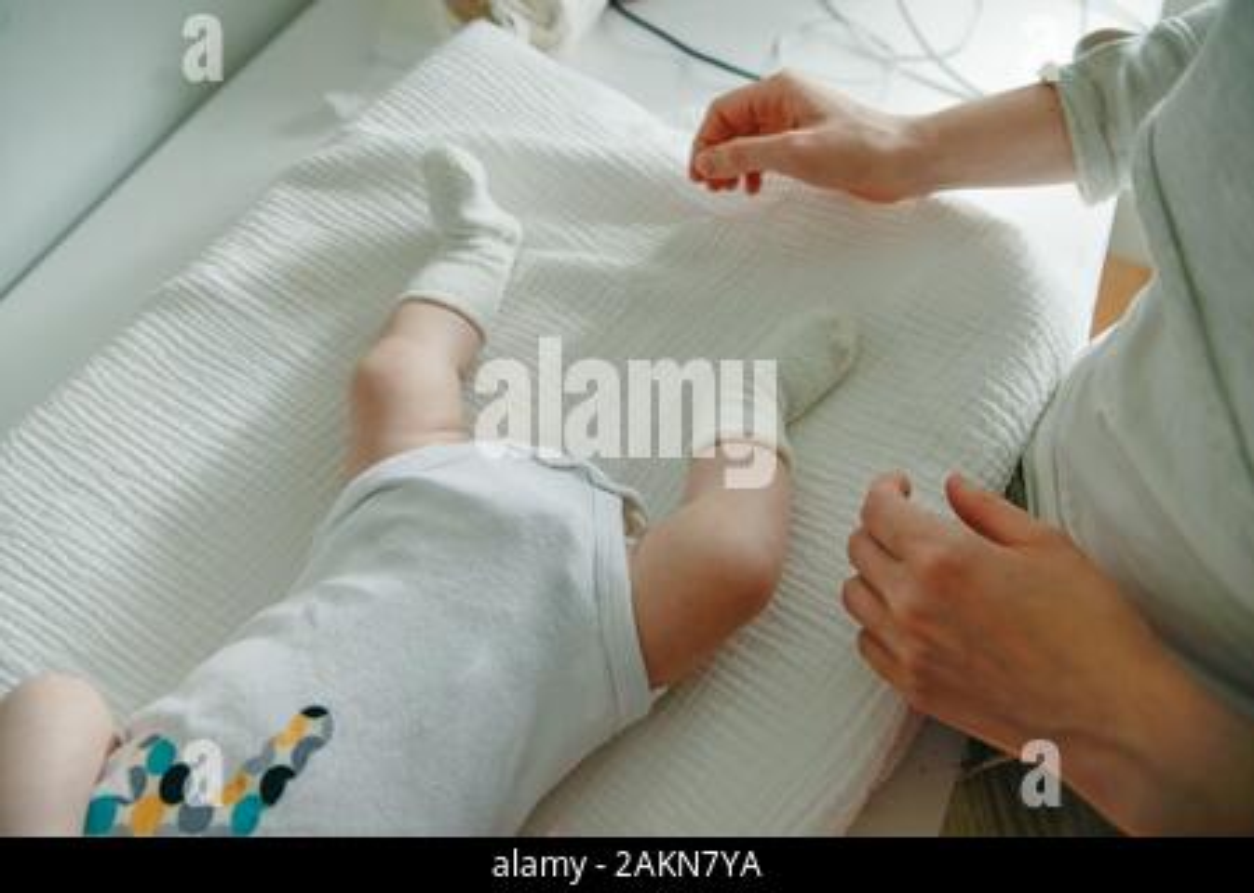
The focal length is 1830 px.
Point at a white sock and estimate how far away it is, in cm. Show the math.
Position in the image: (465, 238)
Endpoints: (456, 149), (481, 333)
Span in pixels = √((481 − 456)² + (333 − 149)²) = 186 px
Actual span ≈ 9.2 cm
Distance from the camera = focal length × actual span ÷ span in pixels = 1830 × 9.2 ÷ 186 = 90.5 cm
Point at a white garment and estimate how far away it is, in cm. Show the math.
Position in the image: (428, 651)
Endpoints: (115, 830), (629, 500)
Span in pixels = √((629 − 115)² + (830 − 500)²) = 611 px
Actual span ≈ 25.4 cm
Distance from the camera = focal length × actual span ÷ span in pixels = 1830 × 25.4 ÷ 611 = 76.1 cm
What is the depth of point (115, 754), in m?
0.74
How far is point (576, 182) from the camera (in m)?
0.96
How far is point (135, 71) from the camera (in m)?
0.98
